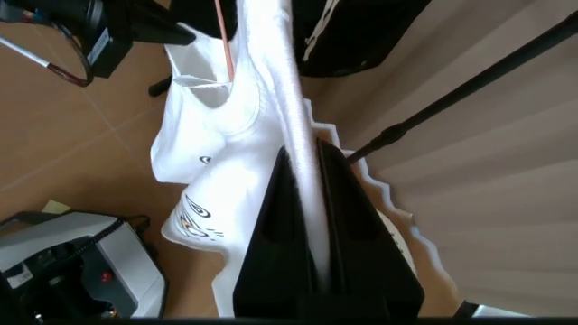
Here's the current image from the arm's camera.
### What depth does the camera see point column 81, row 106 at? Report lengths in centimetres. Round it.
Depth: 114 centimetres.

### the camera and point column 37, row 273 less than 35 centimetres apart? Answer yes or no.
No.

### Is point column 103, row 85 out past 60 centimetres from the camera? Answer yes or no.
Yes.

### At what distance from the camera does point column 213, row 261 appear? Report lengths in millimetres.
About 1166 millimetres from the camera.

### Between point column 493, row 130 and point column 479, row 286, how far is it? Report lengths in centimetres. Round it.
It's about 72 centimetres.

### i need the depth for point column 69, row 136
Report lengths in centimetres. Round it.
That's 110 centimetres.

